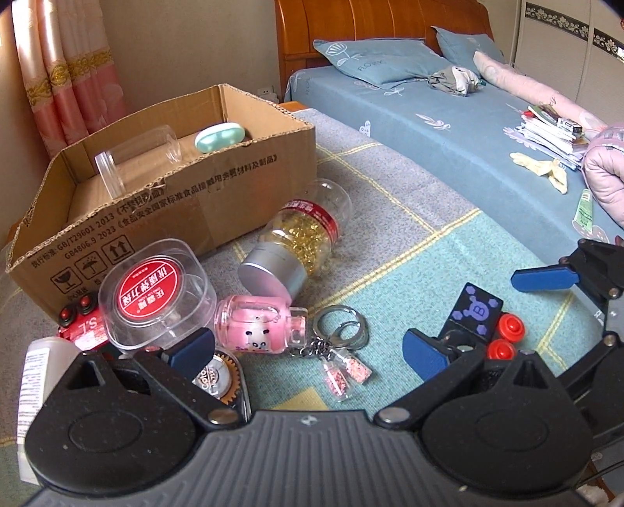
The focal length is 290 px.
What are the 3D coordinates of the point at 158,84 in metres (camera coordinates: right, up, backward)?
(-0.645, 0.766, -0.962)

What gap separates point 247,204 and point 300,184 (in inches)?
1.81

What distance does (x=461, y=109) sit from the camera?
75.7cm

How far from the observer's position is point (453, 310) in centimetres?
15.2

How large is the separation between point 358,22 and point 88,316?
150.2 centimetres

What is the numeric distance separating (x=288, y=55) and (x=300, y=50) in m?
0.060

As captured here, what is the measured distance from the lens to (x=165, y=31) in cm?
80.7

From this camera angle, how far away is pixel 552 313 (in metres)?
0.170

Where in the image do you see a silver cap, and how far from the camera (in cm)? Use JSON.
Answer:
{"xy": [273, 271], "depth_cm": 16.0}

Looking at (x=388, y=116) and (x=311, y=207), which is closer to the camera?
(x=311, y=207)

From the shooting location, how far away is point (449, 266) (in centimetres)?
20.8

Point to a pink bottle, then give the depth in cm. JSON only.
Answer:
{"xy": [254, 326], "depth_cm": 15.2}

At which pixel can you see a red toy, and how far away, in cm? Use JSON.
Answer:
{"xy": [80, 326], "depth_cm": 14.8}

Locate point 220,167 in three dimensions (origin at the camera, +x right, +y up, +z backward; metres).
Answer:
(-0.057, 0.062, -0.177)

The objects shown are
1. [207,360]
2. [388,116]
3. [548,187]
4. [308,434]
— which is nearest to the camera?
[308,434]

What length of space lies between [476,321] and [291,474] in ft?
0.471

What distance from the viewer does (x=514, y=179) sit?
1.590 feet

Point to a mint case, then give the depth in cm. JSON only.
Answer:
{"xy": [220, 137], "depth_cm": 29.5}

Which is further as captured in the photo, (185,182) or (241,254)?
(241,254)

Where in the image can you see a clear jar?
(137,164)

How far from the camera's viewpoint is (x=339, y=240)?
23.0cm

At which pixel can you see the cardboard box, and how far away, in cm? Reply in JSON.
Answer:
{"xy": [218, 203], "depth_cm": 19.4}

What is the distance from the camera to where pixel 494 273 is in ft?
0.660
